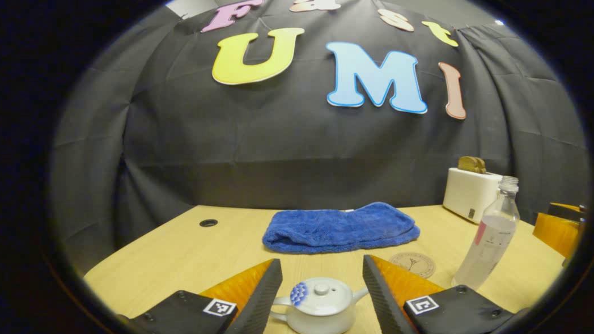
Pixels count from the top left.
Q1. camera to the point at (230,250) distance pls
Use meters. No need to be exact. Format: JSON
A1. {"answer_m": 0.34}

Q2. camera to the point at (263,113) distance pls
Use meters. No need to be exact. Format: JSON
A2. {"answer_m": 0.57}

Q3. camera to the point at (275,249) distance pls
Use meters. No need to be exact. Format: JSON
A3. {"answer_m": 0.34}

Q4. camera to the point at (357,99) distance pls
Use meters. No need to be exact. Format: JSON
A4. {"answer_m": 0.54}

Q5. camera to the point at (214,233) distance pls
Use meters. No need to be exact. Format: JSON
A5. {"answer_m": 0.41}

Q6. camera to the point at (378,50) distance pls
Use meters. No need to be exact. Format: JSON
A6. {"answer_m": 0.52}

